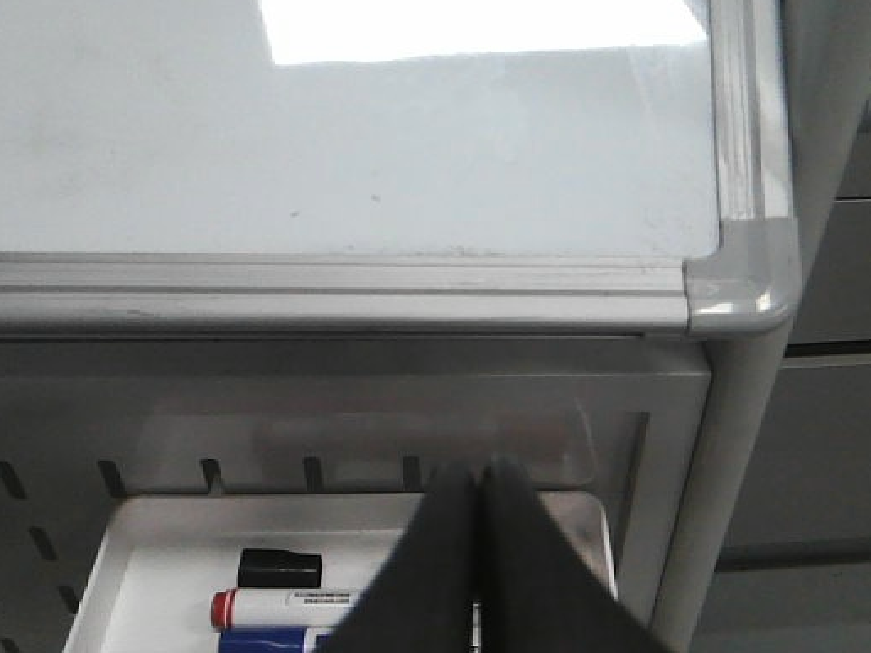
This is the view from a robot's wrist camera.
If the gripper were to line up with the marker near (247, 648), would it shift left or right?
left
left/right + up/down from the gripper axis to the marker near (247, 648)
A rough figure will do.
left by 9 cm; down by 16 cm
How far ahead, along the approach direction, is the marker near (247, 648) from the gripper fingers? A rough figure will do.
approximately 15 cm
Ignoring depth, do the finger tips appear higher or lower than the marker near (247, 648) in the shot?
higher
